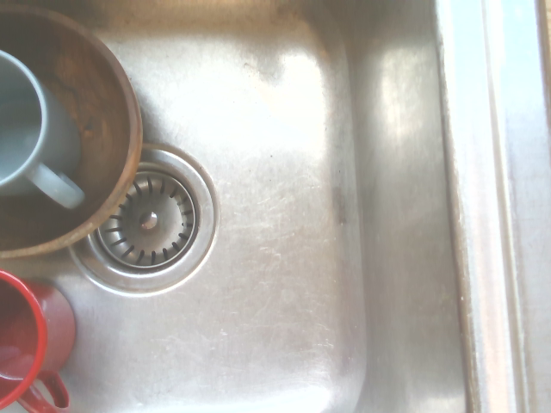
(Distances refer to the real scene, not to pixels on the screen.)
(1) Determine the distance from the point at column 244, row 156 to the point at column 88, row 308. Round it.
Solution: 16 centimetres.
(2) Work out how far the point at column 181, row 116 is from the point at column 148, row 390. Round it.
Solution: 20 centimetres.
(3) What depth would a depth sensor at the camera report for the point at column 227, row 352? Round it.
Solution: 38 centimetres.
